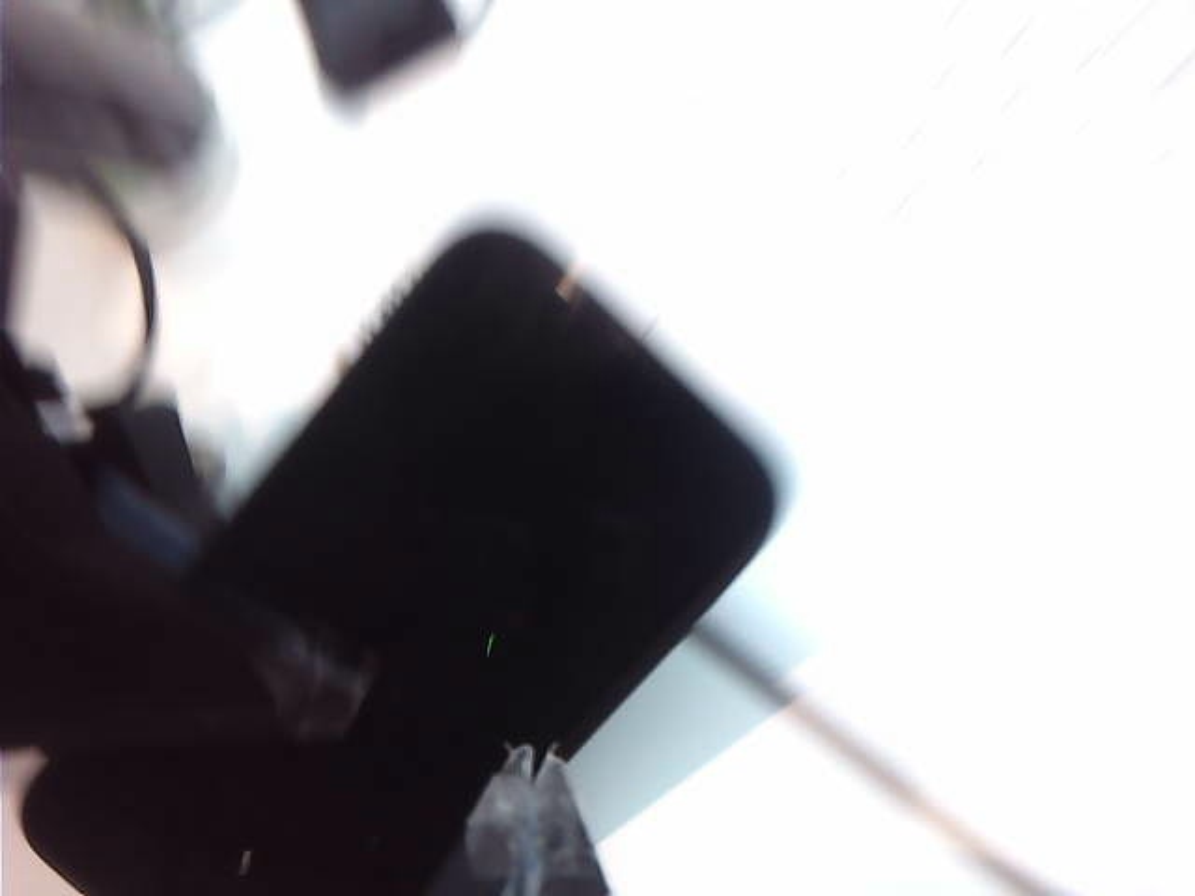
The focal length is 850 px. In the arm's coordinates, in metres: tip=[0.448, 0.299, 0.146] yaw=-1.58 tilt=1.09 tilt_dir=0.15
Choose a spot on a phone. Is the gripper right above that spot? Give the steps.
Phone: pixel (503, 559)
Spot straight below the gripper: (713, 855)
Error right in the image ≈ -0.049 m
Error up in the image ≈ 0.066 m
Image right, in the arm's axes = (cos(yaw), sin(yaw)) = (cos(-1.58), sin(-1.58)) = (-0.009, -1.000)
Image up, in the arm's axes = (-sin(yaw), cos(yaw)) = (1.000, -0.009)
Move = error right * image right + error up * image up = -0.049 * (-0.009, -1.000) + 0.066 * (1.000, -0.009) = (0.066, 0.048) m
Target = tip + move = (0.448, 0.299) + (0.066, 0.048) = (0.514, 0.347) m
Length of the move = sqrt(0.066^2 + 0.048^2) = 0.082 m
Lined up (within 0.02 m)? 0.082 >= 0.02, so no
